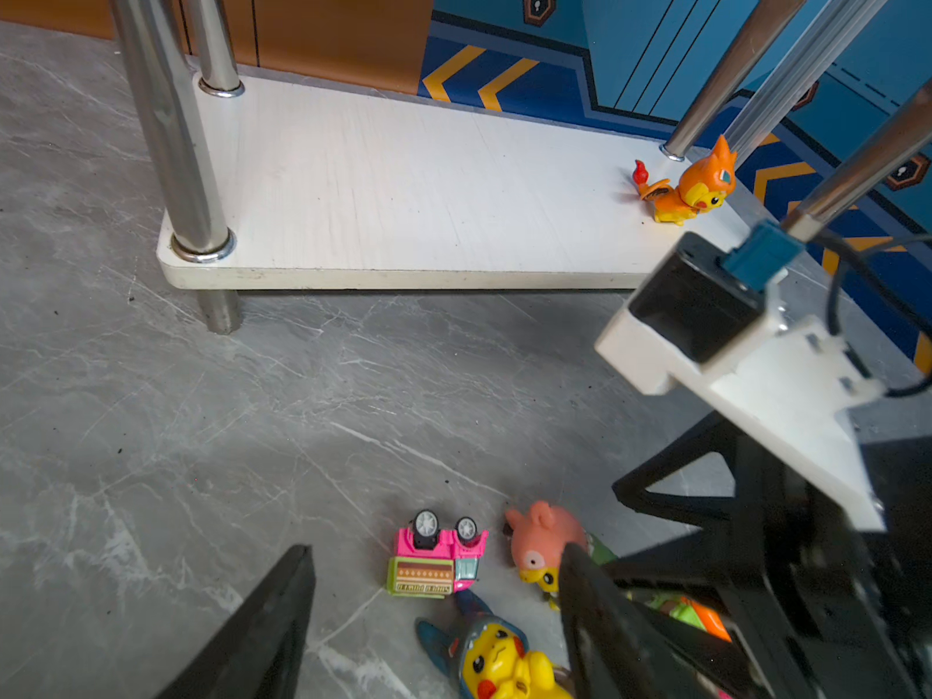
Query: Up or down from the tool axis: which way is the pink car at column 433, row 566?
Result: The gripper should go down.
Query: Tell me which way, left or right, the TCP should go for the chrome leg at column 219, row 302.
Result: Easy: left.
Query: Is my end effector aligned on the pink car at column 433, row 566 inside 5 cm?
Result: no
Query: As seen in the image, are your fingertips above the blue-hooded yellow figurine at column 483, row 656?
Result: Yes.
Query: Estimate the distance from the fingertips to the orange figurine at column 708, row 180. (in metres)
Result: approx 0.35 m
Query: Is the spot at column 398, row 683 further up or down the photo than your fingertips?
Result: The spot at column 398, row 683 is further down in the photo.
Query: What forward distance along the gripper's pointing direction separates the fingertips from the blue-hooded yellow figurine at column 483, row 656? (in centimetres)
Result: 3 cm ahead.
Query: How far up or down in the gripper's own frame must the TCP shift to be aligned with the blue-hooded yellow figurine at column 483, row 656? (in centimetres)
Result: It's 10 cm down.
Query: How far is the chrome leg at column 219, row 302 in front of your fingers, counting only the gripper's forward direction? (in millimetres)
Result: About 160 mm, forward only.
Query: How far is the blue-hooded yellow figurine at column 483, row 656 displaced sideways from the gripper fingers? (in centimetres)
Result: 2 cm to the right.
